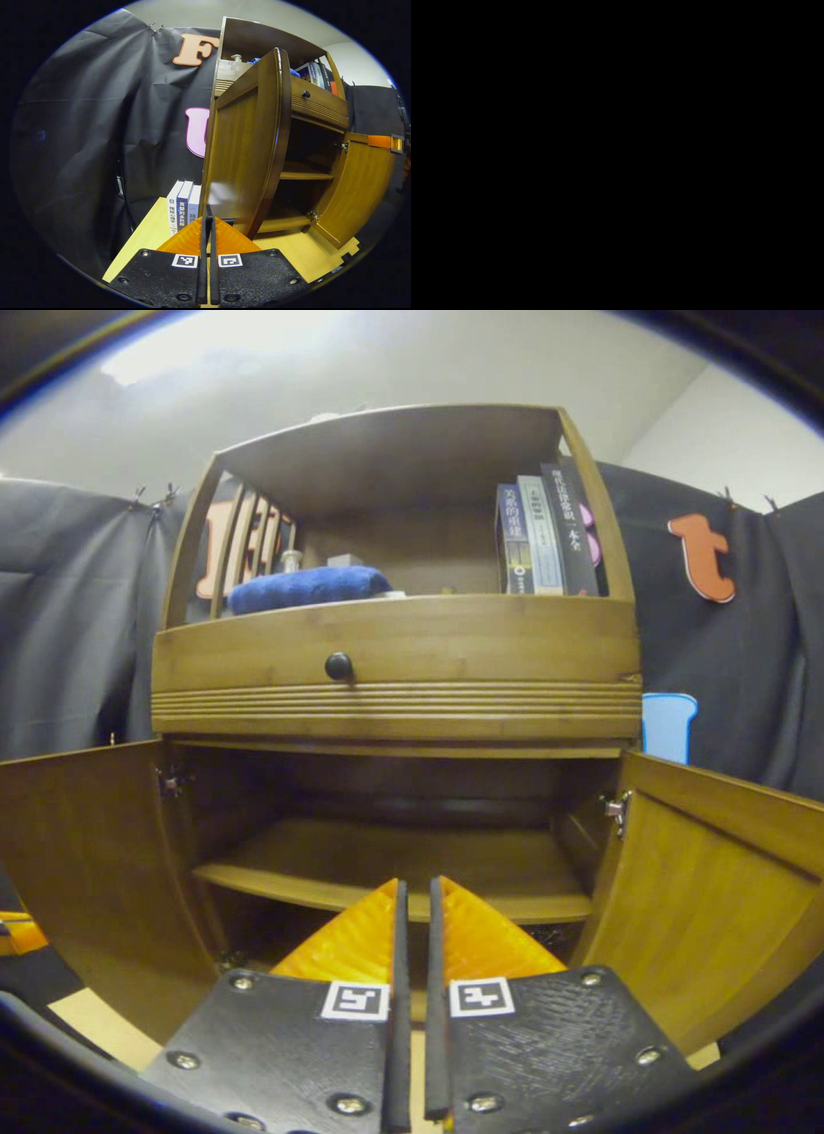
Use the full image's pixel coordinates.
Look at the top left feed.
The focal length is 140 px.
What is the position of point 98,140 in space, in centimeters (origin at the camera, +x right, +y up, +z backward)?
(-38.0, 5.4, -37.6)

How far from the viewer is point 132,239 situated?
0.40m

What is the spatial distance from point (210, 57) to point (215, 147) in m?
0.65

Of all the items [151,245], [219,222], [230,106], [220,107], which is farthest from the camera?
[151,245]

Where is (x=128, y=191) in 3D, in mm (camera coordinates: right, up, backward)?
(-410, -226, -620)

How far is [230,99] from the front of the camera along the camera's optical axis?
224mm

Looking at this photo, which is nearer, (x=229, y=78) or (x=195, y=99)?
(x=229, y=78)

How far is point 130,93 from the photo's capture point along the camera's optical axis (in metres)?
0.48

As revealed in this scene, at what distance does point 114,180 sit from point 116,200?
0.13 m

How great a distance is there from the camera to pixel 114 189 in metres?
0.57

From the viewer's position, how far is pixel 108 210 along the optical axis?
0.51 metres

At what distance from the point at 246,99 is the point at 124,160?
62.8cm

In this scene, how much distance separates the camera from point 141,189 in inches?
26.00

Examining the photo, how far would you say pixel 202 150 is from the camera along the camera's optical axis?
0.68 m

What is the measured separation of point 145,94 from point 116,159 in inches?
15.03

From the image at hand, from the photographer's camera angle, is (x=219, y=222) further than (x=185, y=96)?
No

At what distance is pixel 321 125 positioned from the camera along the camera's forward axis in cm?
31.4

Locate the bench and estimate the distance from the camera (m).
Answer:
(149, 233), 0.466 m
